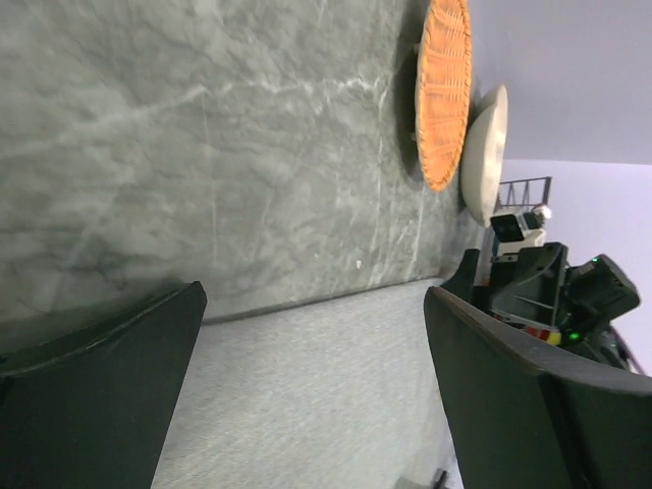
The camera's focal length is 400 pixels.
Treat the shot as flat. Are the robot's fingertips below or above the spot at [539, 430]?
above
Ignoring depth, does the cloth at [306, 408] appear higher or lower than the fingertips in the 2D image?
lower
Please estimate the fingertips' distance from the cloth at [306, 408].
around 13.1 centimetres
